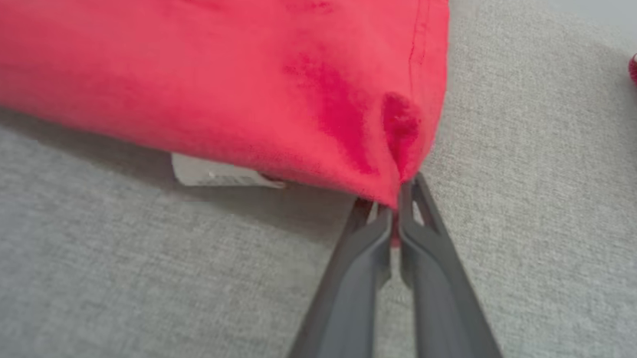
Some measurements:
Query: Measure the label at (219, 174) to point (116, 278), straight line. (Unit: metres)
Result: 0.038
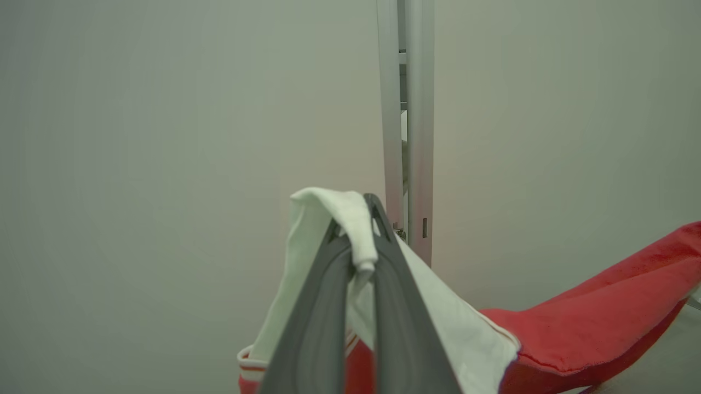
Query: Measure point (464, 110) to the plain pale wall at (137, 137), straight line. (Unit: metres)
Result: 0.448
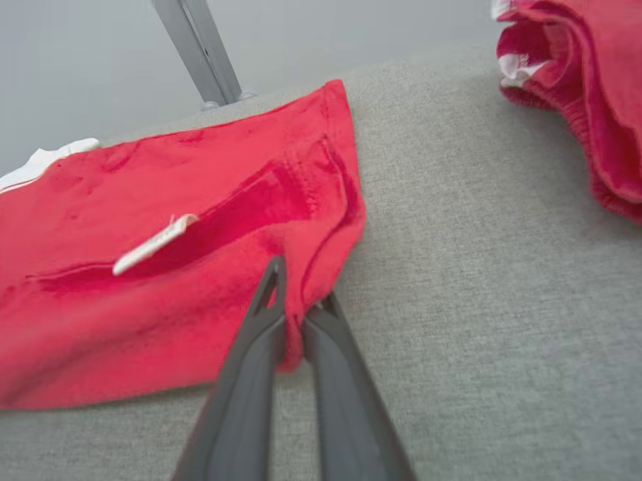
Query: Measure point (345, 55) to point (572, 272), straight line. (Unit: metres)
Result: 0.527
